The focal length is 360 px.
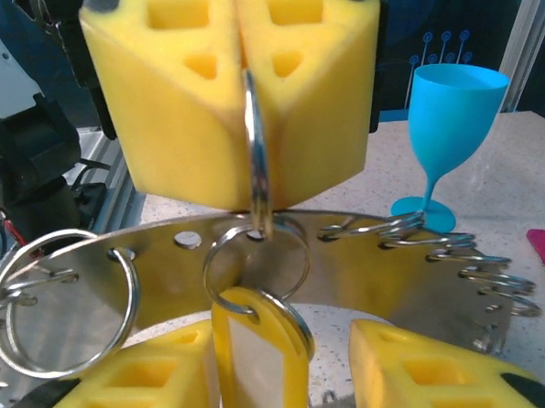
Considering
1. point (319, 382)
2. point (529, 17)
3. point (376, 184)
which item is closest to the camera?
point (319, 382)

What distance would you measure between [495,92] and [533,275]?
7.24 inches

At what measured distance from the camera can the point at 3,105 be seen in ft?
0.983

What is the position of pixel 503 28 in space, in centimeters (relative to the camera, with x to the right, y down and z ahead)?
(43.7, -33.2, 66.1)

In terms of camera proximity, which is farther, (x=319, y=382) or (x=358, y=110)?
(x=319, y=382)

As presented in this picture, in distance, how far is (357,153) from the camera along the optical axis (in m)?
0.063

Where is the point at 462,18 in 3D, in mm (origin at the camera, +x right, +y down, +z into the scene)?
(346, -338, 639)

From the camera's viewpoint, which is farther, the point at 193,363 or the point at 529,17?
the point at 529,17

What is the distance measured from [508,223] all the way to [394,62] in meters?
0.393

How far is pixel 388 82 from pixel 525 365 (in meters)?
0.557

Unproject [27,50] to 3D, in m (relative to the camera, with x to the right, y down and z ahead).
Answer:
(-0.388, -0.243, 0.572)

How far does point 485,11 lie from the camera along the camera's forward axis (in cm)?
63.7

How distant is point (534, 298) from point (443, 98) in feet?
0.663

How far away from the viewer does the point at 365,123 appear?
0.063 metres

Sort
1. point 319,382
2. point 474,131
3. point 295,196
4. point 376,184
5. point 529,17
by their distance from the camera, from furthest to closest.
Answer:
point 529,17 → point 376,184 → point 474,131 → point 319,382 → point 295,196

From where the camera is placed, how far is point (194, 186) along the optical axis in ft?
0.182

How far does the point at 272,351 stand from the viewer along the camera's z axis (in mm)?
82

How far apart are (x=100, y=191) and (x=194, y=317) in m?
0.247

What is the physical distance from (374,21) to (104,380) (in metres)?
0.078

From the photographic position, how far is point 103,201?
1.526 feet

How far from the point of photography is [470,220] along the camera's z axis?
0.414 m

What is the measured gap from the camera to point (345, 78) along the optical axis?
0.054m
